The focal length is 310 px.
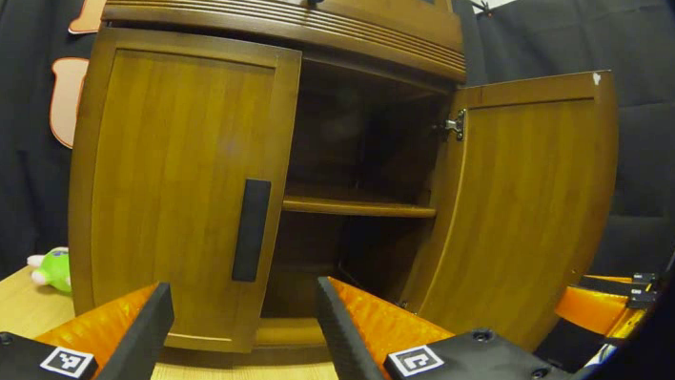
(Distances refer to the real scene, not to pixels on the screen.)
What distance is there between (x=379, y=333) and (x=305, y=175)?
0.683 meters

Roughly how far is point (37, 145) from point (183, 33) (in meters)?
0.785

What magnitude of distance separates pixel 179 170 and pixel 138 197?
0.069 m

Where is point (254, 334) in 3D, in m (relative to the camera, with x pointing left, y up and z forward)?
(0.107, -0.259, 0.416)

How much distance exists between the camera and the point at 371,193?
0.680 m

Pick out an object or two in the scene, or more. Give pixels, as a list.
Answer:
- square tag (67,361)

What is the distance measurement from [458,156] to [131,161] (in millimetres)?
492

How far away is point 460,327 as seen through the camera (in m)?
0.436

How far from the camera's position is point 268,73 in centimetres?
36.6

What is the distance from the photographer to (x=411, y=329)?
0.369 feet

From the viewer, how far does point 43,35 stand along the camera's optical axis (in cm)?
50.9

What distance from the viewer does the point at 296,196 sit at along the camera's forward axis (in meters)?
0.481

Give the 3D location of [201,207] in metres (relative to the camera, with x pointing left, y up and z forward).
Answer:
(0.172, -0.029, 0.364)

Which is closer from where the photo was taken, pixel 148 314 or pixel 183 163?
pixel 148 314

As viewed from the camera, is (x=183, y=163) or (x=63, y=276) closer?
(x=183, y=163)

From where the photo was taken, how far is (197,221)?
0.365 meters

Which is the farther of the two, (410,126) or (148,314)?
(410,126)

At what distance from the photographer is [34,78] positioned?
1.779 ft
